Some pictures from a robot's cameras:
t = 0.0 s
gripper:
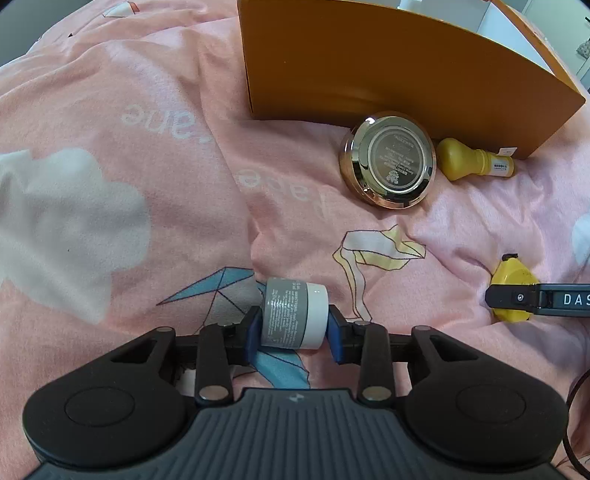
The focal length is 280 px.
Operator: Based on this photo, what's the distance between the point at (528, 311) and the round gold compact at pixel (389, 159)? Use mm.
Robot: 155 mm.
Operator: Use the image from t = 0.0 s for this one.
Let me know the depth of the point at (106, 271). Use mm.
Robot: 104 mm.
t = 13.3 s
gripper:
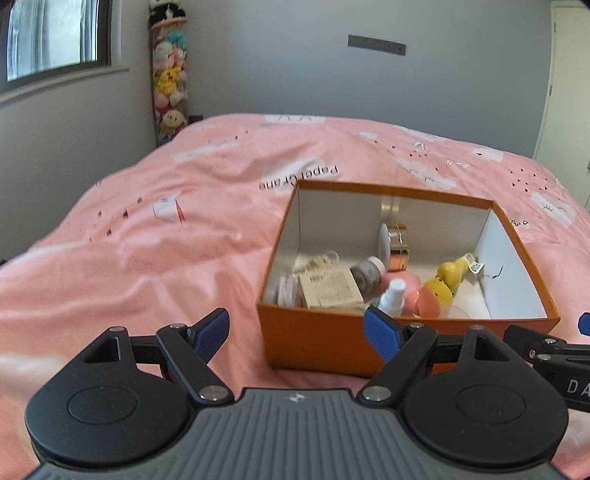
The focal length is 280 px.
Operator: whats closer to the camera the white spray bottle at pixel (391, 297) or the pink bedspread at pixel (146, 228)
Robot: The white spray bottle.
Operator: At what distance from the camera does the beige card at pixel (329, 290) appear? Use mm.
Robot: 328 mm.
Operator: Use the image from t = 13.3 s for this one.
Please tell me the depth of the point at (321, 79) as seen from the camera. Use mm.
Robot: 1748 mm.
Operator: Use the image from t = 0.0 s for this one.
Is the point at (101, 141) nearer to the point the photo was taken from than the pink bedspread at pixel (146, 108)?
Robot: Yep.
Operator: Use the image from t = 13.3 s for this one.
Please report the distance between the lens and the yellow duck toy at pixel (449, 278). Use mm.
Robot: 339 mm.
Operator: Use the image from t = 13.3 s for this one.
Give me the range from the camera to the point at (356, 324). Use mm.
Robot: 205 mm.
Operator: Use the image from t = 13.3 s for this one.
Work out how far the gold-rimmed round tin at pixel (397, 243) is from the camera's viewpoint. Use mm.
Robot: 342 mm.
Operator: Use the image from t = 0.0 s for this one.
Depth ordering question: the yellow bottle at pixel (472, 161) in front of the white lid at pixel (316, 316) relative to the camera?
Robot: Nope.
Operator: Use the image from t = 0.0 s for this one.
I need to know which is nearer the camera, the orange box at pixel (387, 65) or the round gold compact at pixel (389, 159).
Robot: The orange box.
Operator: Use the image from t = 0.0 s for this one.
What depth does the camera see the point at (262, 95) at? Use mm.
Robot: 191 mm.
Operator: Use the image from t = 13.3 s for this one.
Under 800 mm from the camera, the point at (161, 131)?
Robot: Nope.
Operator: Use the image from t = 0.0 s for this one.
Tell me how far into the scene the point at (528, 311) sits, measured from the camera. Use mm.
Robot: 142 mm.
